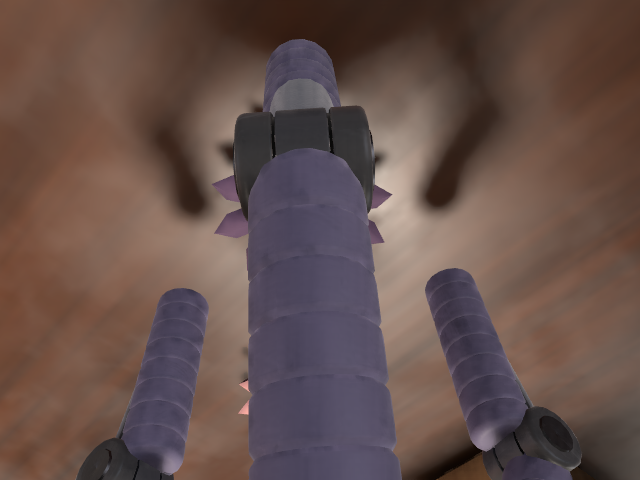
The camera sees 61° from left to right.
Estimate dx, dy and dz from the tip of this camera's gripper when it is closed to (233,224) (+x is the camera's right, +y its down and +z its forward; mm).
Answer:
(-23, -8, 24)

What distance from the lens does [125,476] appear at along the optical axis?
0.357 feet

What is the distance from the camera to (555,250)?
0.178 m

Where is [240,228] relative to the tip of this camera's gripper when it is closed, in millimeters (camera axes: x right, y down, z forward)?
(-21, -7, 25)

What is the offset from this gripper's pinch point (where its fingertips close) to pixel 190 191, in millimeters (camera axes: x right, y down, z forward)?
(-38, -18, 32)

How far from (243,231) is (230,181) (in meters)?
0.016

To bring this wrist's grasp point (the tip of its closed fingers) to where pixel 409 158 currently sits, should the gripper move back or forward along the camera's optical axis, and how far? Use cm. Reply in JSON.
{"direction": "forward", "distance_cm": 2.7}

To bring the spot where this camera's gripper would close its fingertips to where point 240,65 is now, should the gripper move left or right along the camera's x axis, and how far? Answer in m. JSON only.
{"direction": "left", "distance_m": 0.019}

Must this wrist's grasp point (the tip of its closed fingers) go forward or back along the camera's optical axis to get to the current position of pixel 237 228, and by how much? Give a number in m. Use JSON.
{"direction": "forward", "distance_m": 0.025}

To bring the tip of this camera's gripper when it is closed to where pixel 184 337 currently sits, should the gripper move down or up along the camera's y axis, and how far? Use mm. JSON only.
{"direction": "down", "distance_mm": 21}

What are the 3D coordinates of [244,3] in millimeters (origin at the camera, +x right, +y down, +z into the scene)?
(-19, -59, 135)

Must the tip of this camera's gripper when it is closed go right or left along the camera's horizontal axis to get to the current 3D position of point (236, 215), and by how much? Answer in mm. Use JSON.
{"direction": "left", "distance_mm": 23}

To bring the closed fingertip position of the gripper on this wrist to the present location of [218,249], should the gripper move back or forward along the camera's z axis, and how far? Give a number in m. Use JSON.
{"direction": "forward", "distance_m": 0.045}

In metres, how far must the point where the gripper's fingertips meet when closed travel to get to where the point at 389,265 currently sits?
0.055

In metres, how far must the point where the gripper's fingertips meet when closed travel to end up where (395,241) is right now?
0.051

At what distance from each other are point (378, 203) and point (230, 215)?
4.3cm

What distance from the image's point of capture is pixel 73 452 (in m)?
0.239

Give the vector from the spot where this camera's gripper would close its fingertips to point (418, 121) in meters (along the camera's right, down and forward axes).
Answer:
(0.029, -0.037, 0.020)

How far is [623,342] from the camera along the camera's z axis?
20.2cm
